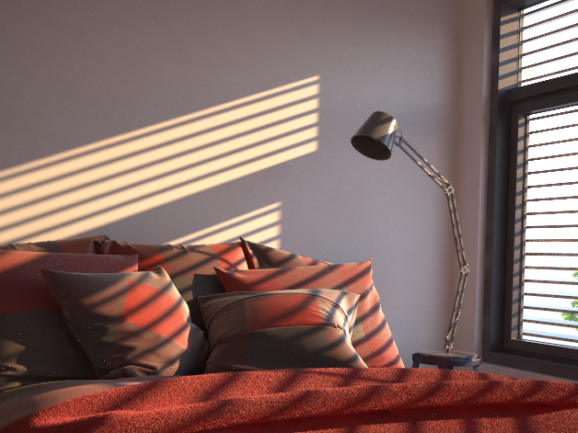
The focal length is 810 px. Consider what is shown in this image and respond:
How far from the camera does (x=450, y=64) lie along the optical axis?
4523mm

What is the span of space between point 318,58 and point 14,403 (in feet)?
7.87

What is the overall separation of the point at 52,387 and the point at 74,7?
1.83m

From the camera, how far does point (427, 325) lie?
4412 mm

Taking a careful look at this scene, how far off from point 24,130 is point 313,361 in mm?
1649

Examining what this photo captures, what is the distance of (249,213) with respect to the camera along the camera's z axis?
13.0ft

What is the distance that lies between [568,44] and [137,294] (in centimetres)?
250

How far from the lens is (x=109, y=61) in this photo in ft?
12.1

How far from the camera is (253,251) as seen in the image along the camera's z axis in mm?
3737

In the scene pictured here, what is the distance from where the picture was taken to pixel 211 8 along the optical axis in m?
3.92

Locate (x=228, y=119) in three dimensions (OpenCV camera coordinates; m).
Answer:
(-0.29, -0.46, 3.94)

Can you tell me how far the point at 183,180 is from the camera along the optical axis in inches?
151

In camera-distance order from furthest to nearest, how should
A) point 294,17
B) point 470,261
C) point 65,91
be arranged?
point 470,261 > point 294,17 > point 65,91

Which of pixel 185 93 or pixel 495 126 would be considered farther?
pixel 495 126

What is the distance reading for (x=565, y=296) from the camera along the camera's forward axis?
3991mm

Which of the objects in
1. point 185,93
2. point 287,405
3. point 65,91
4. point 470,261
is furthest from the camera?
point 470,261

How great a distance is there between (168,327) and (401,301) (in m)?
1.78

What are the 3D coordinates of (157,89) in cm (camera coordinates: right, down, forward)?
(-60, -58, 379)

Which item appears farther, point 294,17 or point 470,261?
point 470,261

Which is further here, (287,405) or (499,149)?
(499,149)

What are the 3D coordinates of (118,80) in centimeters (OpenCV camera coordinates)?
(-77, -61, 371)

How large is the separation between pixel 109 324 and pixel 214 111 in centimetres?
144

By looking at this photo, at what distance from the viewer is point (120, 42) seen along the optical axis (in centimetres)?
372
